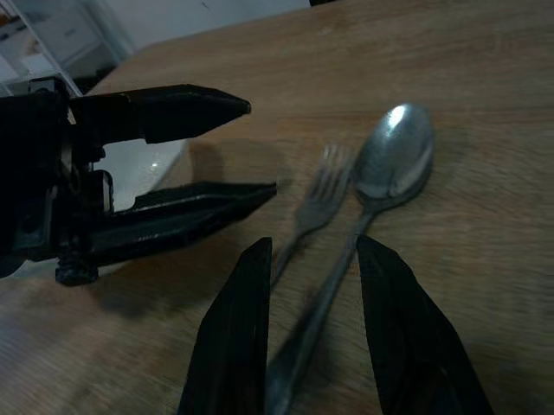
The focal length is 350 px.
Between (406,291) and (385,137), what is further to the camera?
(385,137)

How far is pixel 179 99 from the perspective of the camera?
0.144 meters

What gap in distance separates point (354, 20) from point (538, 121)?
220mm

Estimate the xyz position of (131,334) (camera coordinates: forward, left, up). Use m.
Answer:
(0.186, 0.078, -0.070)

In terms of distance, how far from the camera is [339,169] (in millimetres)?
208

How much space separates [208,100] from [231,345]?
11.4 centimetres

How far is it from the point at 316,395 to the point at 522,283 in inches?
3.54

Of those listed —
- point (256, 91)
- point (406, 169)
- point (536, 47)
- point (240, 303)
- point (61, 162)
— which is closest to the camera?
point (240, 303)

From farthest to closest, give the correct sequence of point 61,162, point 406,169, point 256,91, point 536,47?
point 256,91 > point 536,47 > point 406,169 > point 61,162

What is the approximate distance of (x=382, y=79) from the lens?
0.838ft

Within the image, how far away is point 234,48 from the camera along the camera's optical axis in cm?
41.5

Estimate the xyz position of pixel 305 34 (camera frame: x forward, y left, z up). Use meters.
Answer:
(0.363, -0.029, 0.176)

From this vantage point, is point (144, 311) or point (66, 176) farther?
point (144, 311)

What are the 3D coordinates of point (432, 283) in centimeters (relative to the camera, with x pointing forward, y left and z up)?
(14.5, -6.4, -3.3)

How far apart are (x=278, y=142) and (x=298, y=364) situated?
153 millimetres

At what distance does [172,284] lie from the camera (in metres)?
0.199

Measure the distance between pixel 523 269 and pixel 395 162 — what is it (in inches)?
2.97

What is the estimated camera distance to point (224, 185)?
0.126 m

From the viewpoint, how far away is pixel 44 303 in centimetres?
22.7

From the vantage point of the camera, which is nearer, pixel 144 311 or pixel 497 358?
pixel 497 358

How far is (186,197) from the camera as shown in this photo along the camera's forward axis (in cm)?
11.7

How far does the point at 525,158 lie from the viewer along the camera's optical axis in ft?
0.550

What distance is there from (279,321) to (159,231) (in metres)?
0.075
